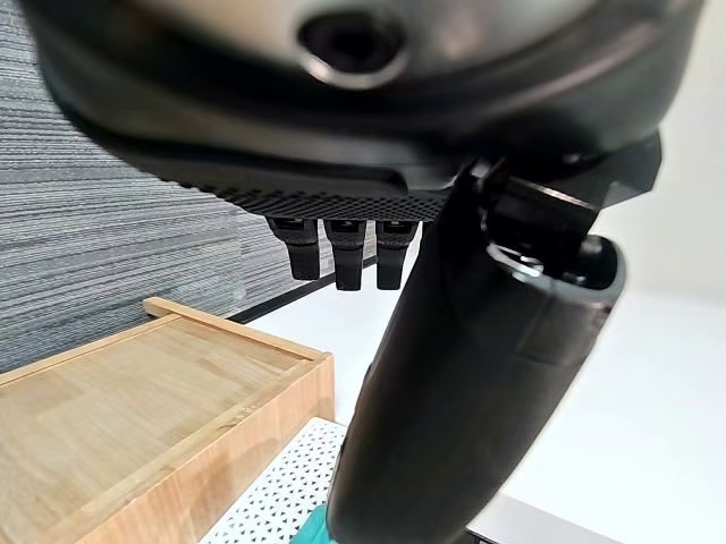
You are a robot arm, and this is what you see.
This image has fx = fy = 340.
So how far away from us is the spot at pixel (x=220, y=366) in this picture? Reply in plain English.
Seen from the camera, the spot at pixel (x=220, y=366) lies at a depth of 484 millimeters.

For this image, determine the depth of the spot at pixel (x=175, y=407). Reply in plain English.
Relative to the camera, the spot at pixel (x=175, y=407) sits at a depth of 412 millimeters.

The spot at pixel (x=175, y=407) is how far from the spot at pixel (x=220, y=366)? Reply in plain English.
A string stretched from the spot at pixel (x=220, y=366) to the spot at pixel (x=175, y=407) would measure 81 millimeters.

